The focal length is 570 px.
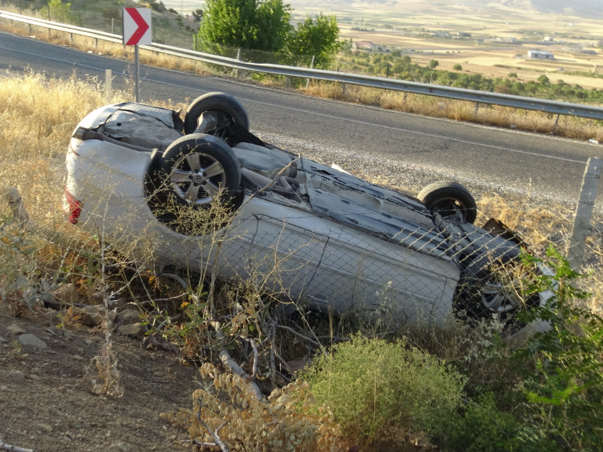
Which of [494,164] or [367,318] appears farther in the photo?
[494,164]

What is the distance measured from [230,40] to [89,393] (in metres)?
19.3

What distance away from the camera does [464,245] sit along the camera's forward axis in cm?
485

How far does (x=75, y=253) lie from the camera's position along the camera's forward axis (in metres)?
5.06

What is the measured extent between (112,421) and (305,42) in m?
20.9

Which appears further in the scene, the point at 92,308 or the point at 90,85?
the point at 90,85

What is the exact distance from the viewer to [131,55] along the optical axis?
1973 centimetres

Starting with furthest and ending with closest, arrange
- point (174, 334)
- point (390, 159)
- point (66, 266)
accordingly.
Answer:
point (390, 159), point (66, 266), point (174, 334)

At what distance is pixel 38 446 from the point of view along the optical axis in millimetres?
2423

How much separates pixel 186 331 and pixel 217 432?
135 cm

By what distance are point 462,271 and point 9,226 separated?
3.58 meters

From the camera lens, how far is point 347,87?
1618cm

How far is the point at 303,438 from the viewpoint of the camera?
280 cm

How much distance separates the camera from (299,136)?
11.1 m

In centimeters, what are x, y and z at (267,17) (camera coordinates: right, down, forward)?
(-122, -750, 2061)

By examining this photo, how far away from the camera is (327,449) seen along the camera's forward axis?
2929 millimetres

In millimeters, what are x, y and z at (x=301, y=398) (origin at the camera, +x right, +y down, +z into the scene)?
(-3, 946, 3138)

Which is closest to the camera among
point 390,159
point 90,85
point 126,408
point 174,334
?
point 126,408

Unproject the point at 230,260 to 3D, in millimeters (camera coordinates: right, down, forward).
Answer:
(-567, 274, 4573)

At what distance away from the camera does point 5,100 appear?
9.97 meters

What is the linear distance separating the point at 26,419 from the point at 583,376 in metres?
3.13

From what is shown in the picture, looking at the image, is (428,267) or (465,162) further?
(465,162)

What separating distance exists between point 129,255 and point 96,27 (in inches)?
1088
